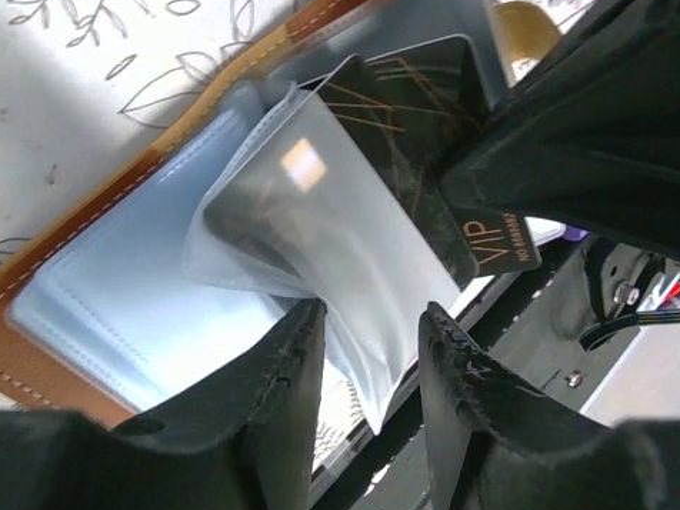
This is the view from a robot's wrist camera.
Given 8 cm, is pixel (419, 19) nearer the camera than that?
No.
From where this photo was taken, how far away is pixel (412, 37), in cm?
15.3
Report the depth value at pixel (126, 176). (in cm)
14.0
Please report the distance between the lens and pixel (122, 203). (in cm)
14.1
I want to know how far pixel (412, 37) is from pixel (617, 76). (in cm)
5.5
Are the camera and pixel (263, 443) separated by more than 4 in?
No.
